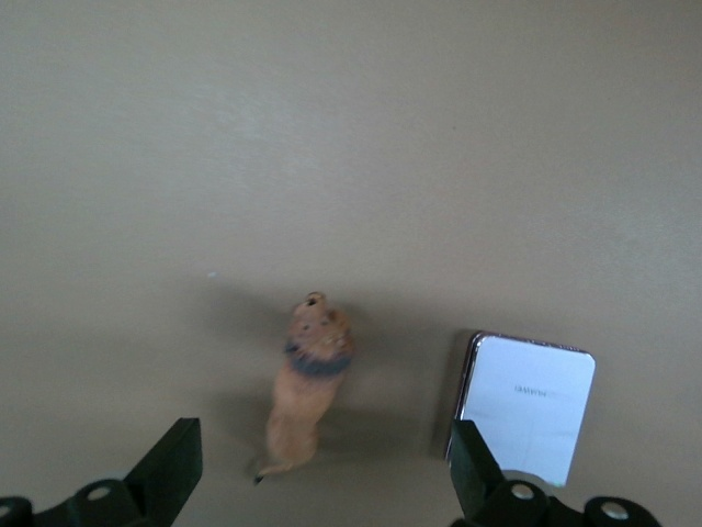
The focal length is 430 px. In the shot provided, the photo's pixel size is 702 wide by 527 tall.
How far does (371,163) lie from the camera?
249mm

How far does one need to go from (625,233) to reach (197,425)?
0.26 metres

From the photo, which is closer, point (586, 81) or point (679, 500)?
point (586, 81)

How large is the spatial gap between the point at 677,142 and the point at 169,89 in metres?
0.30

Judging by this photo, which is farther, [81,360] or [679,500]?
[679,500]

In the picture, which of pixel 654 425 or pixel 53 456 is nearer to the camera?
pixel 53 456

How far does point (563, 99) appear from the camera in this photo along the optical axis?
0.25 meters

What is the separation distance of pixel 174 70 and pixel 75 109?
59 millimetres

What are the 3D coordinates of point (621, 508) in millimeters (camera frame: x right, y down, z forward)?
(59, 53, 94)

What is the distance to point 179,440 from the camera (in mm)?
131

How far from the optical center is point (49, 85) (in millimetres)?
233

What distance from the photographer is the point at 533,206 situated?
0.26 m

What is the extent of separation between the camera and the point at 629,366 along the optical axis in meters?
0.27

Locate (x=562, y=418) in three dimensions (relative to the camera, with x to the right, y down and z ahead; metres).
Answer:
(0.124, 0.090, 0.251)

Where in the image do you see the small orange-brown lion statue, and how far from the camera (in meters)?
(308, 384), 0.209 meters

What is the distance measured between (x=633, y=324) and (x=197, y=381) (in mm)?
275

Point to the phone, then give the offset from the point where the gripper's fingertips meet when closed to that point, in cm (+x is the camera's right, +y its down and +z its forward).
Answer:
(529, 407), offset (11.3, 2.0, 8.5)

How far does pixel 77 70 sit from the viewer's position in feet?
0.77

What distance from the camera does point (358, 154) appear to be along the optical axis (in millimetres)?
248
